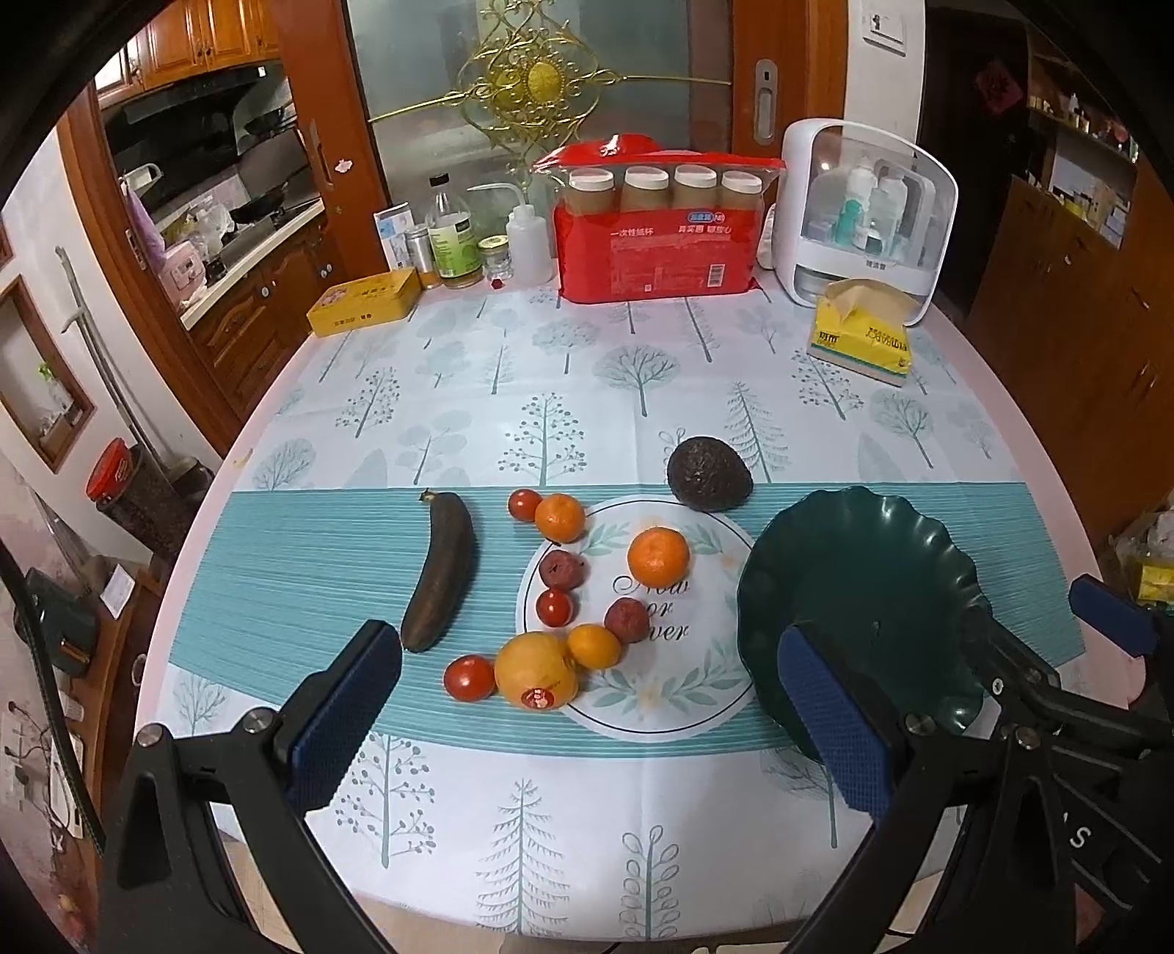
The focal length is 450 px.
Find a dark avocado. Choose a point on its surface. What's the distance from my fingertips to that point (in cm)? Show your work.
Where the fingertips would meet: pixel (583, 615), depth ≈ 13.1 cm
Dark avocado: pixel (708, 473), depth ≈ 34.2 cm
Ahead = object depth − fingertip depth = 34.2 − 13.1 = 21.1 cm
Right of the fingertips ≈ 9.6 cm
Down from the fingertips ≈ -5.3 cm
Straight-line distance = √(ahead² + right² + down²) = √(21.1² + 9.6² + (-5.3)²) = 23.8 cm
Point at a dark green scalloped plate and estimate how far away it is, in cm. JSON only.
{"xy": [866, 579], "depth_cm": 30.9}
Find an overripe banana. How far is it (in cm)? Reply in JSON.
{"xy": [439, 579], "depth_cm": 31.9}
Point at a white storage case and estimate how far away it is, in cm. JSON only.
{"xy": [866, 213], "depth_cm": 46.5}
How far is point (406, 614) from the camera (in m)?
0.31
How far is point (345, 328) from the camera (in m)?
0.62
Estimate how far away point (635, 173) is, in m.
0.44
